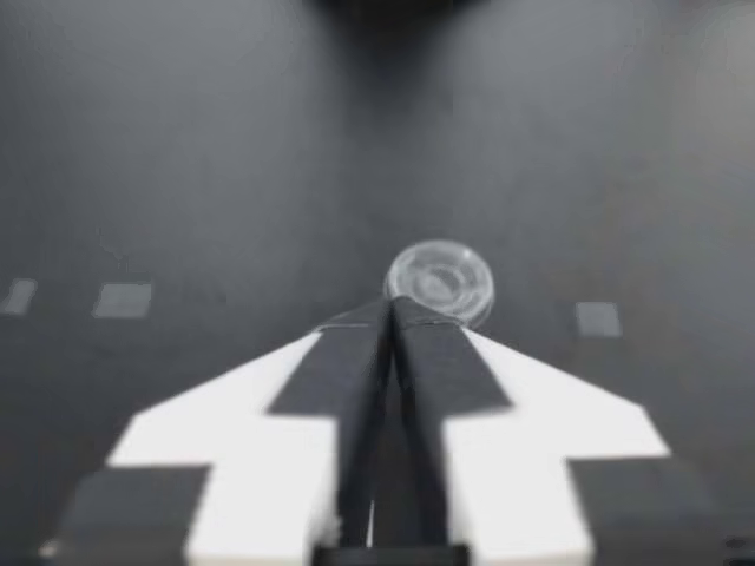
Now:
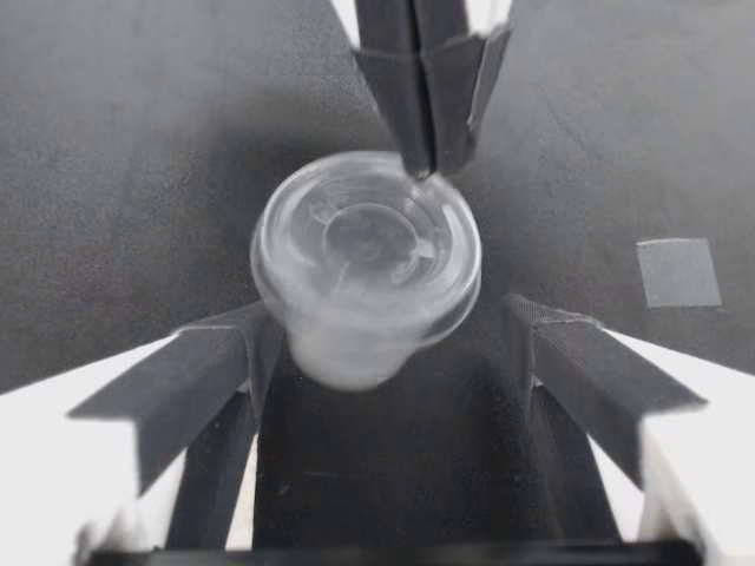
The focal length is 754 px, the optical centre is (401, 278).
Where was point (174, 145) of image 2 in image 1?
[332, 243]
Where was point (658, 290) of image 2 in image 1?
[587, 325]
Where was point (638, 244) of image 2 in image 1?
[577, 303]
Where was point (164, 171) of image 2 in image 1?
[327, 255]
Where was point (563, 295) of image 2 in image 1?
[536, 325]
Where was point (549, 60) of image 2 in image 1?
[531, 211]
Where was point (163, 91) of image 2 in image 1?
[326, 217]
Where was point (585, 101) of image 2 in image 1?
[551, 232]
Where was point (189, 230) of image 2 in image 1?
[340, 284]
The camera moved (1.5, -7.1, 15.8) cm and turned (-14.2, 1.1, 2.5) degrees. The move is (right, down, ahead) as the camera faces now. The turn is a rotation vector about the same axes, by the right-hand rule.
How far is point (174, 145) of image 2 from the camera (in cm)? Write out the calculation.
Same point in image 1: (332, 243)
Lens distortion: small
Without the rotation = (332, 243) rotated by (14.2, -1.1, -2.5) degrees = (308, 53)
Shift in x = 308 - 174 = 134 px
Pixels from centre = 308 - 401 = -93 px
Depth = (focal length * move right - pixels from centre * move ahead) / shift = (754 * 1.5 - (-93) * 15.8) / 134 = (1131 - (-1469.4)) / 134 = 2600.4 / 134 = 19.4 cm
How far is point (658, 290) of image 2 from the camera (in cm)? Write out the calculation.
Same point in image 1: (587, 325)
Lens distortion: small
Without the rotation = (587, 325) rotated by (14.2, -1.1, -2.5) degrees = (572, 129)
Shift in y = 129 - 290 = -161 px
Pixels from centre = 129 - 278 = -149 px
Depth = (focal length * move down - pixels from centre * move ahead) / shift = (754 * (-7.1) - (-149) * 15.8) / (-161) = (-5353.4 - (-2354.2)) / (-161) = -2999.2 / (-161) = 18.6 cm
